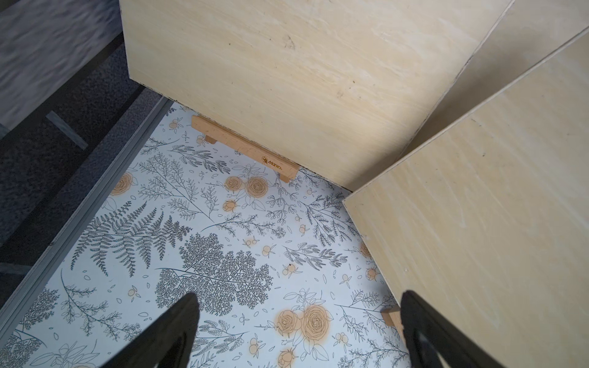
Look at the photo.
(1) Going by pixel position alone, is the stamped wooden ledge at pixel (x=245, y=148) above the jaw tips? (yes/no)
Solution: yes
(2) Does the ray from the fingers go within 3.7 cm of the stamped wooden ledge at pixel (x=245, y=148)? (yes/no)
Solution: no
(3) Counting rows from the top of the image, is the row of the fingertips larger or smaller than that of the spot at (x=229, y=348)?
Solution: smaller
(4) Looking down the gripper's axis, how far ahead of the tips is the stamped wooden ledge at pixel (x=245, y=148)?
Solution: 26.3 cm
